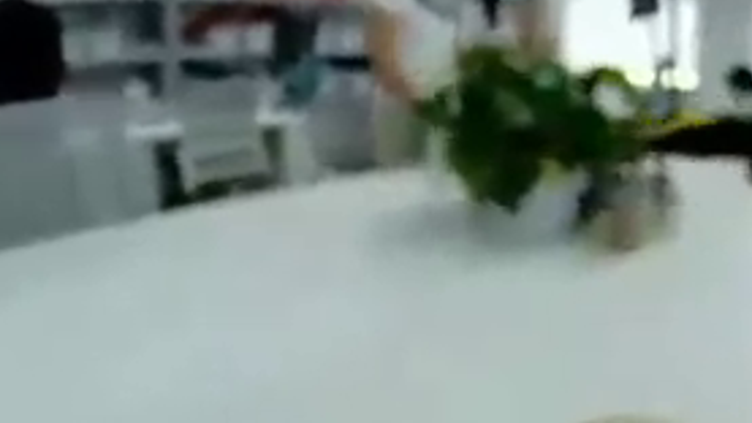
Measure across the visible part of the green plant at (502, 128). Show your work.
Physical size ≈ 33.9 cm
Edges: (421, 112), (639, 156)
Size in pixels = √((639 − 421)² + (156 − 112)²) = 222 px
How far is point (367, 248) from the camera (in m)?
0.870
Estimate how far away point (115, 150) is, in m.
1.010
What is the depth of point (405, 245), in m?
0.882
